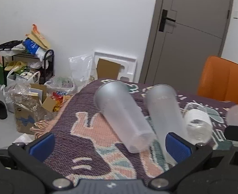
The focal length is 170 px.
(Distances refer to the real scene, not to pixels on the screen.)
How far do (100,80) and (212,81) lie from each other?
1.940 feet

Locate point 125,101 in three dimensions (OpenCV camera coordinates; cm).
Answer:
(1.3, 0.8, 33.4)

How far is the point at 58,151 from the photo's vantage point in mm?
263

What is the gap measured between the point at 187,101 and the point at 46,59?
1504 millimetres

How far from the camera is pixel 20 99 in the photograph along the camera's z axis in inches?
41.66

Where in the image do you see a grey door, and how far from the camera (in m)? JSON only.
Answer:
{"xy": [194, 16], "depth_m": 1.484}

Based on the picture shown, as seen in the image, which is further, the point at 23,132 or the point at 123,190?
the point at 23,132

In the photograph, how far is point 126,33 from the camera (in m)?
1.628

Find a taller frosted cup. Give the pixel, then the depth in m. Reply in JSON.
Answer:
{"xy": [167, 112], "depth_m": 0.337}

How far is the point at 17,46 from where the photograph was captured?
5.087 feet

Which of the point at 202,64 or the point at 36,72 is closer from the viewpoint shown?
the point at 36,72

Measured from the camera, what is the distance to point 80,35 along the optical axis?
166.2 cm

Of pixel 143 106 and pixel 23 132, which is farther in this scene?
pixel 23 132

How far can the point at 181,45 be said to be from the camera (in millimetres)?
1635

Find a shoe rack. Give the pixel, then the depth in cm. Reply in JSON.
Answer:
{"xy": [27, 68], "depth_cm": 158.9}

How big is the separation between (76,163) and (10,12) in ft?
6.892

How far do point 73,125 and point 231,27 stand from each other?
1.887m

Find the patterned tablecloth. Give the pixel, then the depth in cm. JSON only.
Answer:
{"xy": [90, 146], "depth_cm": 29.5}

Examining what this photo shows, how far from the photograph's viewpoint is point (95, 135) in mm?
319

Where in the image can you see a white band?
(197, 116)

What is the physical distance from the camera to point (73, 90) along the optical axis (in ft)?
5.272

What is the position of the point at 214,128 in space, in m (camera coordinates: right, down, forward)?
(0.276, 0.090, 0.422)
